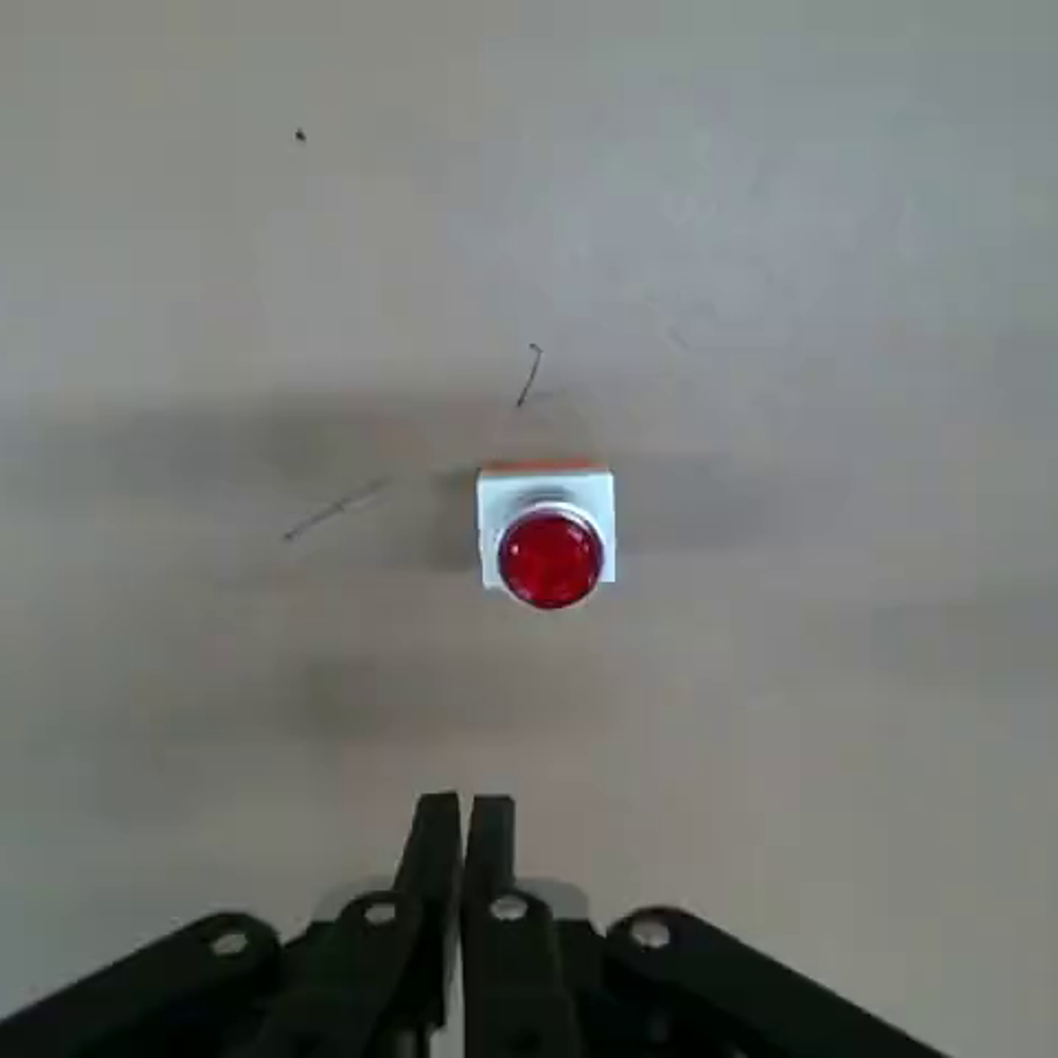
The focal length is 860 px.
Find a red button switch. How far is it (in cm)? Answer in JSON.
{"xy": [549, 549], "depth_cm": 20.2}
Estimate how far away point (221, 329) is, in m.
0.264
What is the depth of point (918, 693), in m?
0.288
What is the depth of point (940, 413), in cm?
26.7
